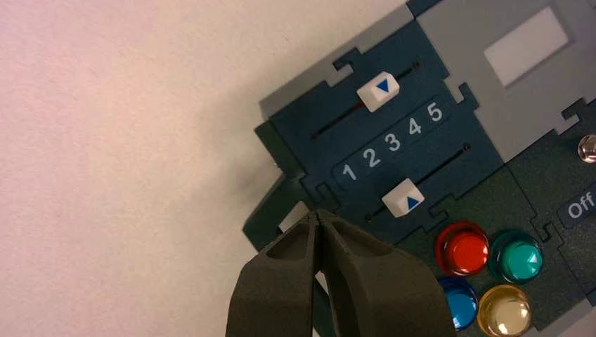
In terms of depth, which comes first from the camera: the spot at (x=570, y=20) or the twin top slider at (x=378, y=90)? Reply in plain English.
The twin top slider at (x=378, y=90) sits closer.

What's the 3D distance the twin top slider at (x=378, y=90) to the spot at (x=162, y=126), in centimeters? Reply in plain English.
About 17.3 centimeters, straight-line.

I'm wondering how far the spot at (x=460, y=292) is from the spot at (x=190, y=96). Use centimeters. Reply in plain English.
About 23.0 centimeters, straight-line.

Find the distance between the bottom slider at (x=402, y=198) and the camera. Use centimeters. Reply in plain English.
15.7 centimeters from the camera.

